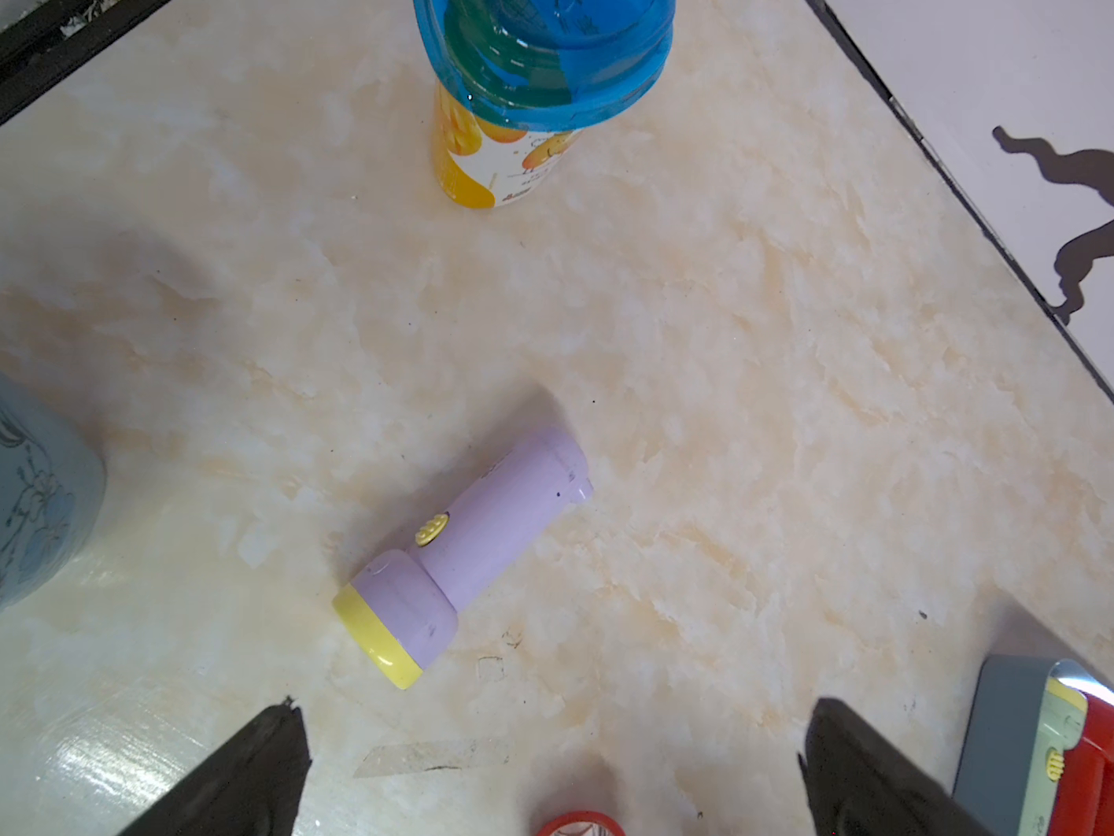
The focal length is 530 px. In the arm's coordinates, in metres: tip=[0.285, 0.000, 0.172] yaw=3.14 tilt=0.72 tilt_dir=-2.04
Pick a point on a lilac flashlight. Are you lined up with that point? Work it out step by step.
Lilac flashlight: pixel (402, 602)
Where the gripper would land if it went straight down: (435, 627)
Offset right in the picture ≈ -0.012 m
Offset up in the picture ≈ 0.009 m
Picture right, in the arm's axes = (cos(yaw), sin(yaw)) = (cos(3.14), sin(3.14)) = (-1.000, 0.002)
Picture up, in the arm's axes = (-sin(yaw), cos(yaw)) = (-0.002, -1.000)
Move = offset right · picture right + offset up · picture up = -0.012 · (-1.000, 0.002) + 0.009 · (-0.002, -1.000) = (0.012, -0.009) m
New position = tip + move = (0.285, 0.000) + (0.012, -0.009) = (0.297, -0.009) m
Distance to move = √(0.012² + (-0.009)²) = 0.015 m
Lined up (within 0.02 m)? 0.015 < 0.02, so yes
